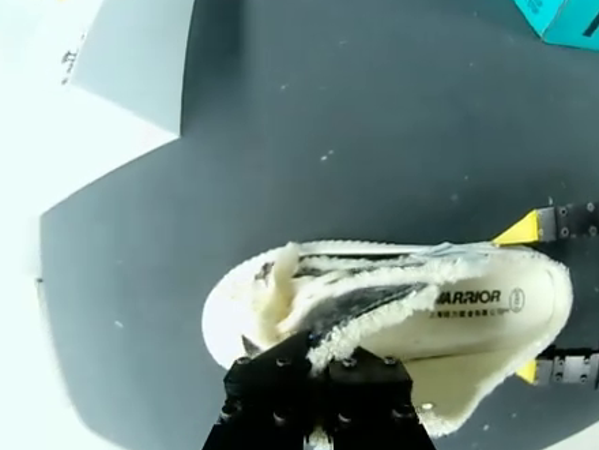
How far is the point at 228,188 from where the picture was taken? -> 24.7 cm
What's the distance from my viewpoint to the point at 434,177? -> 19.8 cm
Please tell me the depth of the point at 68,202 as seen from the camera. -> 32.9 cm
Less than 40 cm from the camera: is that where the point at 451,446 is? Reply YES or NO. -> YES
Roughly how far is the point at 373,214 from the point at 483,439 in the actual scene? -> 23.1 cm
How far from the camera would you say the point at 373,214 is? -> 21.0 cm
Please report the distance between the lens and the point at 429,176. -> 20.0 cm
